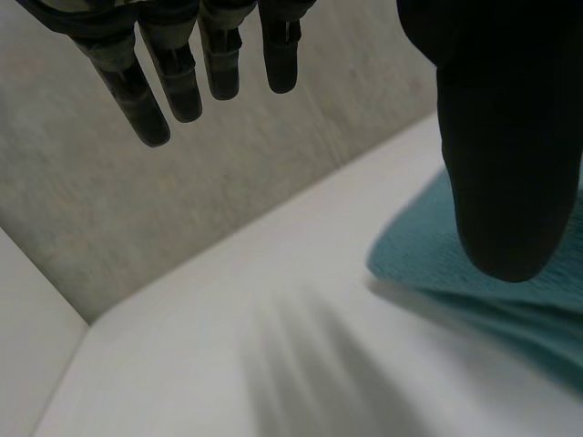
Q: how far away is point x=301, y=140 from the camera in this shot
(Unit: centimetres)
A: 68 centimetres.
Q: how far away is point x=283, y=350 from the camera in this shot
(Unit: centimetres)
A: 32 centimetres.
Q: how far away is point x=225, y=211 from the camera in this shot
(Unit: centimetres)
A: 68 centimetres.
